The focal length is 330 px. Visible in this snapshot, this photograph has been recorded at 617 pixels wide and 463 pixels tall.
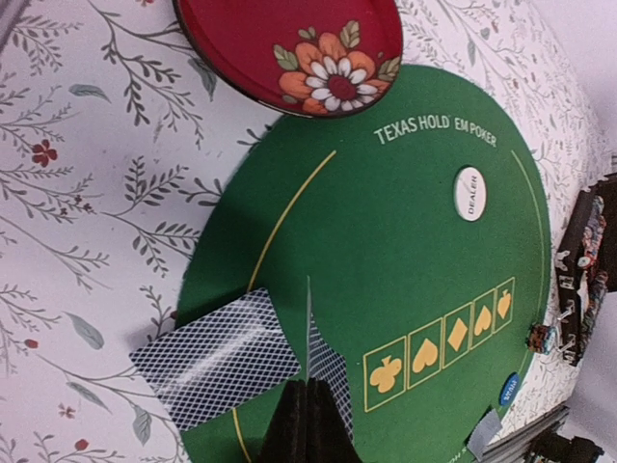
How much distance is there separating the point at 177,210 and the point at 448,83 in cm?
24.1

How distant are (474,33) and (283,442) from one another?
0.379 metres

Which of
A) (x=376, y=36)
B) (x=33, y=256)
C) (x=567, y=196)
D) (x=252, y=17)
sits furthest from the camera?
(x=567, y=196)

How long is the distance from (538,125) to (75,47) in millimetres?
489

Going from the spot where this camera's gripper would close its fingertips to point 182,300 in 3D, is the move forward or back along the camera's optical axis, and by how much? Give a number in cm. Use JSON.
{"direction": "forward", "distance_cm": 6.9}

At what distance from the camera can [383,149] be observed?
218 millimetres

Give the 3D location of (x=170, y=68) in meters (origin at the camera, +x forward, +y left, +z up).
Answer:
(0.153, 0.073, 0.085)

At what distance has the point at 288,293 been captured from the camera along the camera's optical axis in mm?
191

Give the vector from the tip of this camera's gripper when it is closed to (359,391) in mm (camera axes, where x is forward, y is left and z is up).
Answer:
(128, -39, -70)

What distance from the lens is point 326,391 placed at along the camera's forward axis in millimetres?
83

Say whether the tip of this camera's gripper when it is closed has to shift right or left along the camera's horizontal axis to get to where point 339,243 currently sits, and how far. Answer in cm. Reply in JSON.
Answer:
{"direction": "right", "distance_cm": 2.1}

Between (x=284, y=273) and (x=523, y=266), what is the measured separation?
0.306 metres

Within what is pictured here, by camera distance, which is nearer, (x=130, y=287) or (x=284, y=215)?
(x=130, y=287)

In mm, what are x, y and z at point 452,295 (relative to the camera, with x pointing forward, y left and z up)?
(264, -128, -60)

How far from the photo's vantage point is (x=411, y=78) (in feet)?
0.751

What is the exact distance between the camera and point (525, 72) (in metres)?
0.334

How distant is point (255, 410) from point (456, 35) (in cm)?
36.0

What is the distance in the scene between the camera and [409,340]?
0.242 meters

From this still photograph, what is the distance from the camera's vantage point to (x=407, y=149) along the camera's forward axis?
0.229 meters

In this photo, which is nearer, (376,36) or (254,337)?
(254,337)

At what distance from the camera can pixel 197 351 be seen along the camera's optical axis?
16.1 cm

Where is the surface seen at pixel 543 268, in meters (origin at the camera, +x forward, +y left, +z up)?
(0.365, -0.323, -0.057)

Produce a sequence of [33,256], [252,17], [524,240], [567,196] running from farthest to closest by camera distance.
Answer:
[567,196]
[524,240]
[252,17]
[33,256]

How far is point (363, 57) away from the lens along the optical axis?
199mm

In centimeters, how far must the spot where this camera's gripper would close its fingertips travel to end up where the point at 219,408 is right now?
10.1

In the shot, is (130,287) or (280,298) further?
(280,298)

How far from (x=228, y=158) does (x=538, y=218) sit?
15.00 inches
